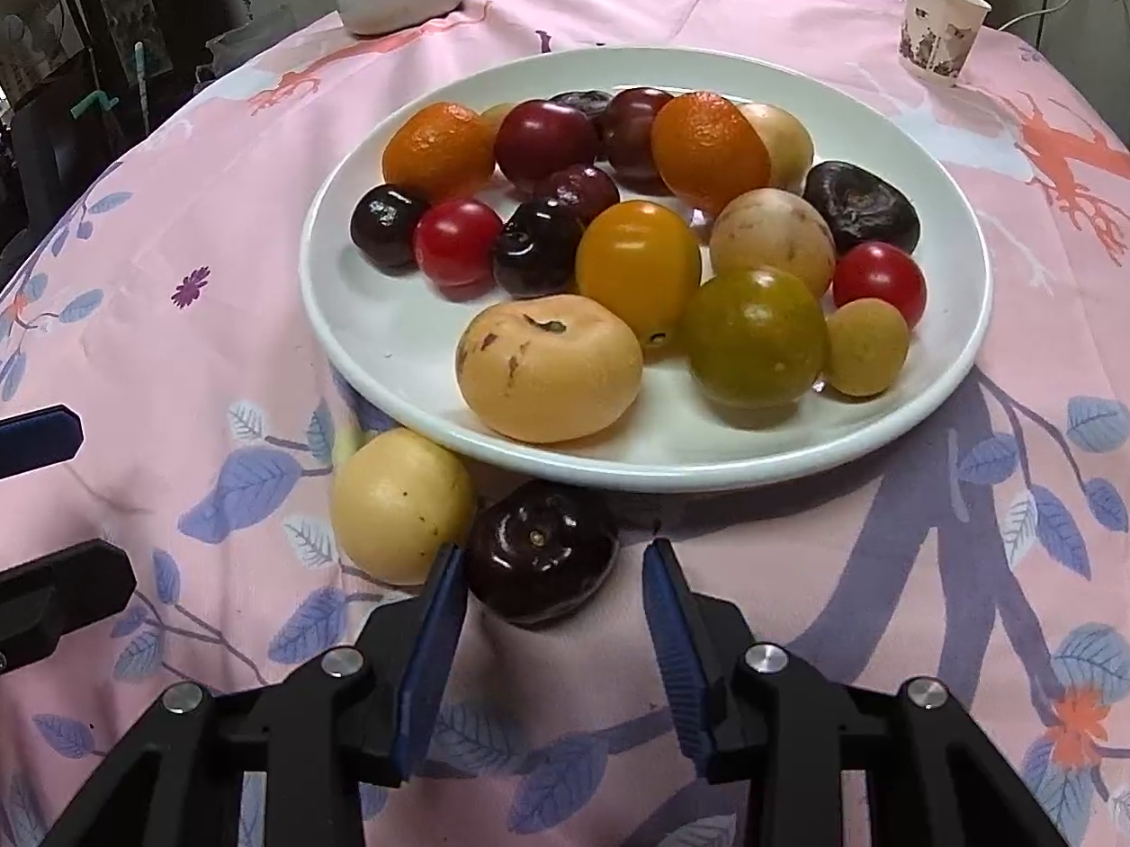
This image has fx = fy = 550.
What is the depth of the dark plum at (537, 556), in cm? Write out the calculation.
Actual size ≈ 3.2 cm
Opposite edges: (468, 544), (611, 569)
Apparent size = √((611 − 468)² + (569 − 544)²) = 145 px
Depth = focal length × actual size / apparent size = 550 × 3.2 / 145 = 12.1 cm
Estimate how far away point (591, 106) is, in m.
0.218
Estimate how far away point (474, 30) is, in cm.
39.5
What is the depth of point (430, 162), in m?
0.188
